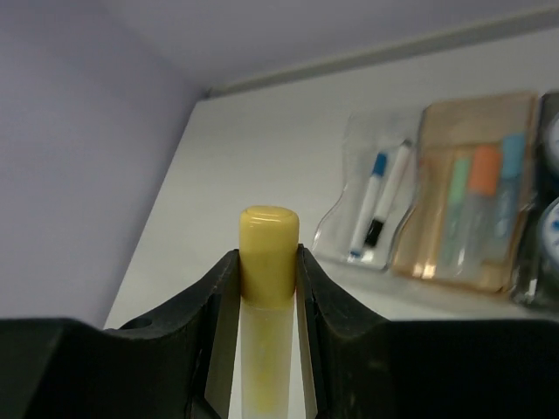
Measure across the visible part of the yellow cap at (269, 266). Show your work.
Real size ≈ 4.1 cm
Edge pixels: (269, 206), (269, 307)
Size in pixels = 307 − 206 = 101 px
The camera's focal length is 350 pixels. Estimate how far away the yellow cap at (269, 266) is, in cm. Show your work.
Distance from the camera = focal length × real size / size in pixels = 350 × 4.1 / 101 = 14.2 cm
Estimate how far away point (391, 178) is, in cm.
36.3
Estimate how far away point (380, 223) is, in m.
0.356
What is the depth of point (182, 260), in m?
0.554
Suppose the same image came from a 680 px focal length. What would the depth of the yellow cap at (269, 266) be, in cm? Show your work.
Distance from the camera = focal length × real size / size in pixels = 680 × 4.1 / 101 = 27.6 cm
